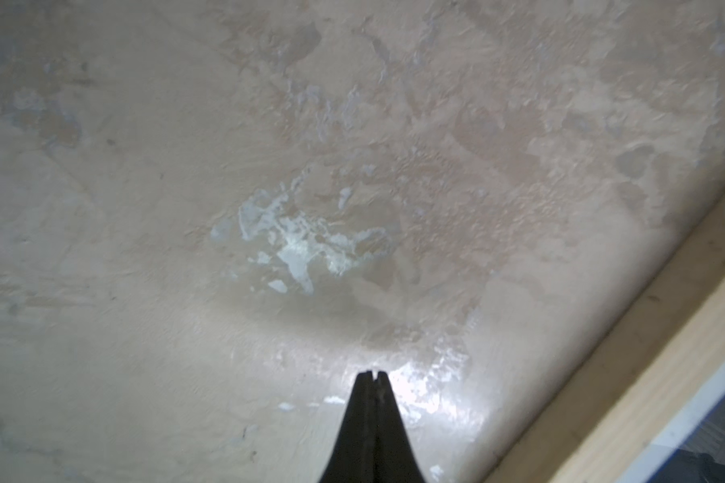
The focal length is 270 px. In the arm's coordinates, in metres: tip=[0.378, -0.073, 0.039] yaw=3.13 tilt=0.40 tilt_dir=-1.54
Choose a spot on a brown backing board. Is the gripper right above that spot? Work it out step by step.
Brown backing board: pixel (686, 320)
Where the gripper would land: (371, 351)
Offset right in the image ≈ 0.123 m
Offset up in the image ≈ 0.019 m
Image right, in the arm's axes = (cos(yaw), sin(yaw)) = (cos(3.13), sin(3.13)) = (-1.000, 0.012)
Image up, in the arm's axes = (-sin(yaw), cos(yaw)) = (-0.012, -1.000)
Move = offset right × image right + offset up × image up = 0.123 × (-1.000, 0.012) + 0.019 × (-0.012, -1.000) = (-0.123, -0.018) m
Target = tip + move = (0.378, -0.073) + (-0.123, -0.018) = (0.255, -0.091) m
Distance to move = √((-0.123)² + (-0.018)²) = 0.124 m
Lined up (within 0.02 m)? 0.124 ≥ 0.02, so no
